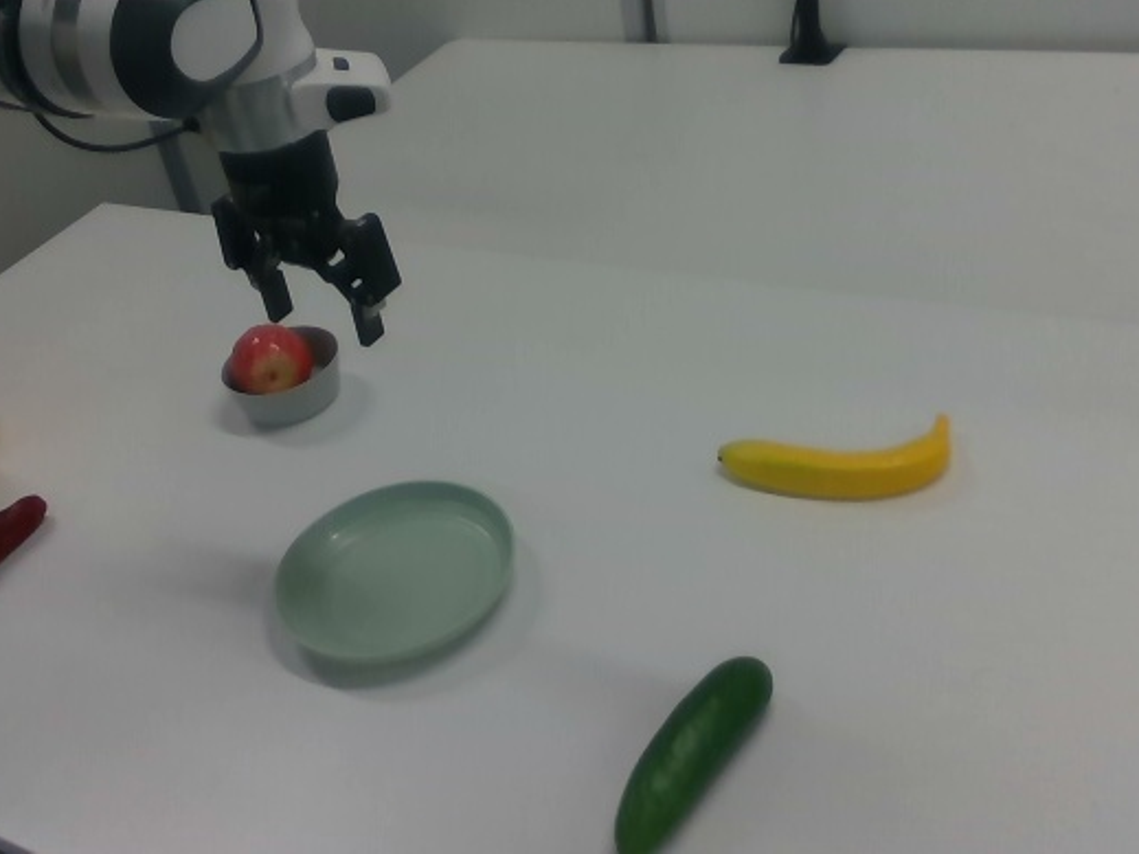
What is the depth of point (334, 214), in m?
0.93
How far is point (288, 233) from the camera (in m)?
0.95
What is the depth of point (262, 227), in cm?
96.0
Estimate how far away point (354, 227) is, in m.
0.91
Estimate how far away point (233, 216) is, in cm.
98.1
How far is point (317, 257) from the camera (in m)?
0.94
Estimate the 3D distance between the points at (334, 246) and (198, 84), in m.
0.20
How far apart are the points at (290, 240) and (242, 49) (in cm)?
17.4
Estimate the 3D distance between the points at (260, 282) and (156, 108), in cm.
25.0
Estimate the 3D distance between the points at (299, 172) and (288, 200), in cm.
2.1
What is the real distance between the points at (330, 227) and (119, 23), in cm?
22.8
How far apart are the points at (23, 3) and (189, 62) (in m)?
0.10
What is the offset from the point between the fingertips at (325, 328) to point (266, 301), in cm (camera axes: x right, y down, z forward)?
-4.6, -2.0, 0.6
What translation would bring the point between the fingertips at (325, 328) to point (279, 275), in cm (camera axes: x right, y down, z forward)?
-3.7, -4.0, 1.0
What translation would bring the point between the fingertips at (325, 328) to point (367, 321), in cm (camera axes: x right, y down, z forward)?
3.7, -0.5, -4.4
